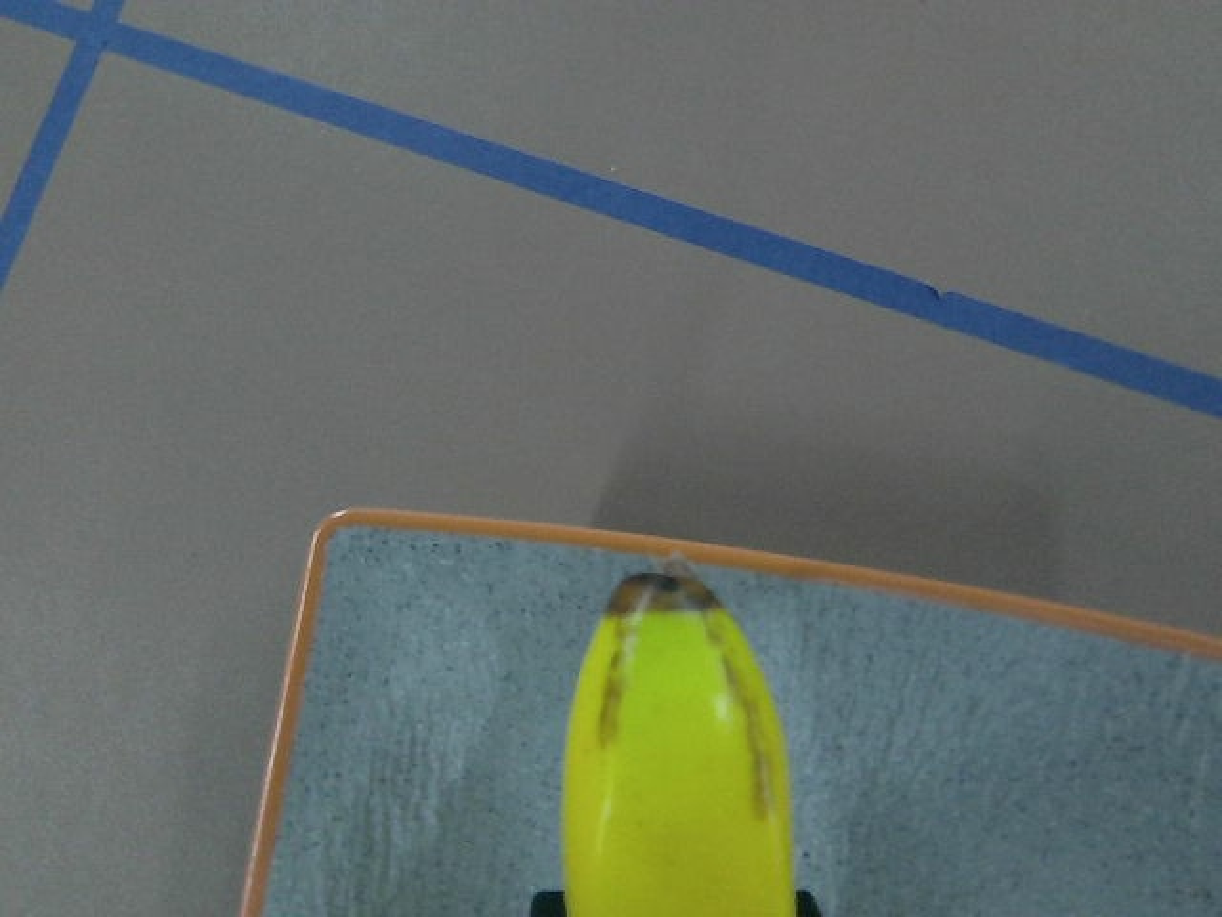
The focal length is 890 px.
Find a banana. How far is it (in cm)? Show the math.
Position in the image: (676, 772)
Endpoints: (568, 741), (783, 741)
Apparent size = 783 - 568 = 215 px
Actual size ≈ 3.8 cm
Distance from the camera = focal length * actual size / apparent size = 890 * 3.8 / 215 = 15.7 cm
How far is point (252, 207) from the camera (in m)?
0.270
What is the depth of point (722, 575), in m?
0.187
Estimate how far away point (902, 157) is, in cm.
24.8
